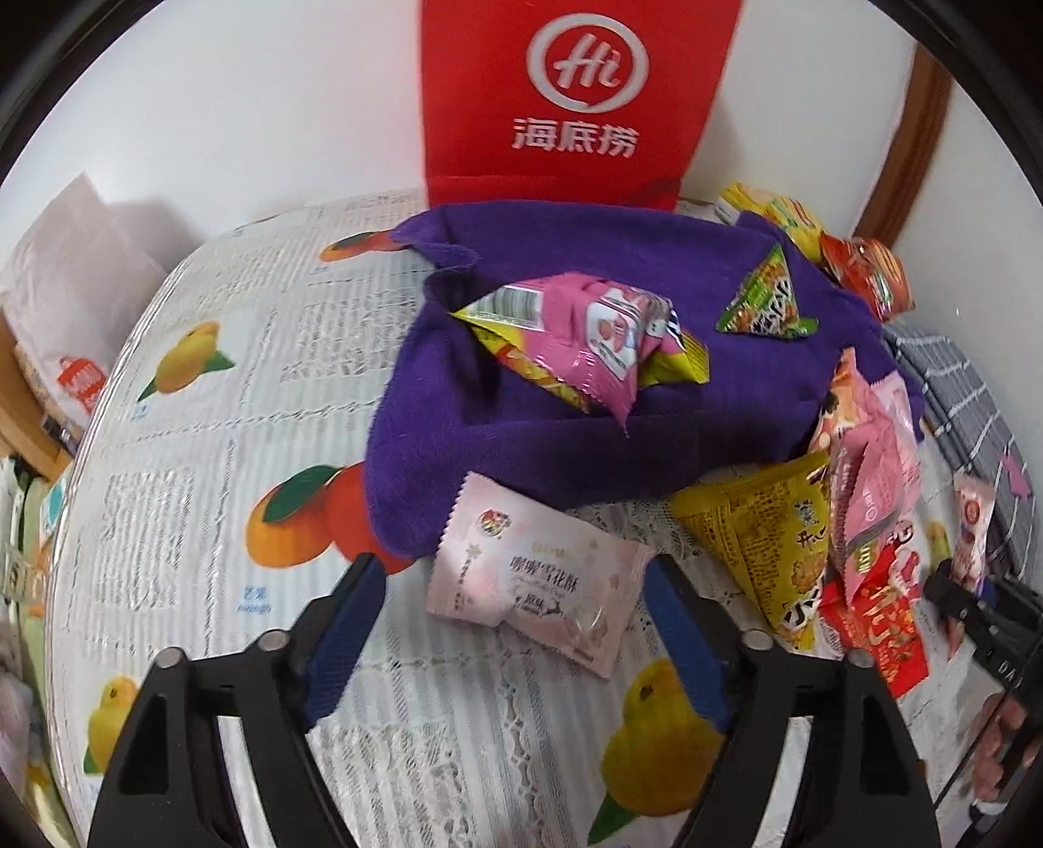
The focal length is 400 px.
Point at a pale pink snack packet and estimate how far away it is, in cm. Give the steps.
Position in the image: (535, 575)
Edges: (516, 630), (561, 512)
Size in pixels = sqrt((561 - 516)^2 + (630 - 512)^2) = 126 px
Physical size: about 4.4 cm
Distance = focal length * physical size / size in pixels = 400 * 4.4 / 126 = 14.0 cm
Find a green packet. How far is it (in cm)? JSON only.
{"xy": [763, 307], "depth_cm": 21.1}
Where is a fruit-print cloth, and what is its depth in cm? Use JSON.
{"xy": [196, 457], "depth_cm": 16.2}
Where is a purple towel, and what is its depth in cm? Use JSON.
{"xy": [587, 444], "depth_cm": 13.9}
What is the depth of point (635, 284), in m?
0.251
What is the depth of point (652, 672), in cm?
12.7
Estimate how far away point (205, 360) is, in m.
0.200
